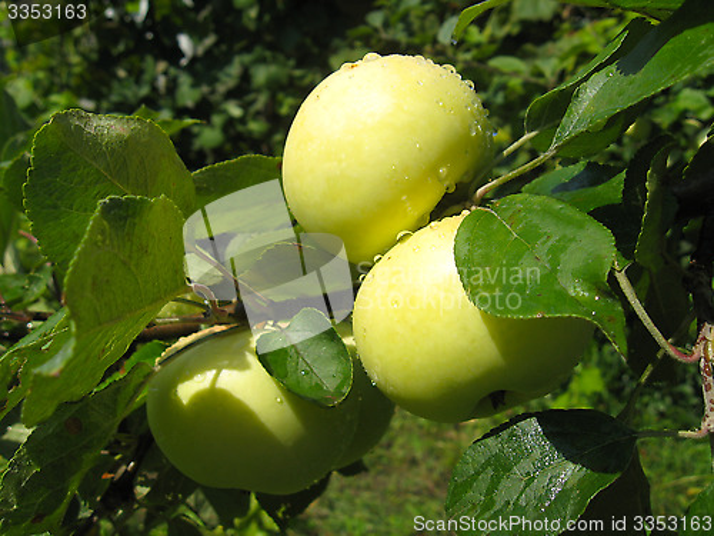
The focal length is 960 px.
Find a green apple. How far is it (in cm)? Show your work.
Pixel: (453, 338)
Edge pixels: (359, 292), (556, 383)
Apparent size = sqrt((556 - 359)**2 + (383 - 292)**2) = 217 px
Real size ~ 6.4 cm
Distance from the camera = focal length * real size / apparent size = 960 * 6.4 / 217 = 28.3 cm
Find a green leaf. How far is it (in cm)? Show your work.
Pixel: (112, 295)
Edge pixels: (32, 423), (163, 197)
Apparent size = sqrt((163 - 32)**2 + (423 - 197)**2) = 261 px
Real size ~ 7.1 cm
Distance from the camera = focal length * real size / apparent size = 960 * 7.1 / 261 = 26.1 cm
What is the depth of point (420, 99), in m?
0.29
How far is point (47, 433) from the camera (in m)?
0.30
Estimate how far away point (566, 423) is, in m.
0.30
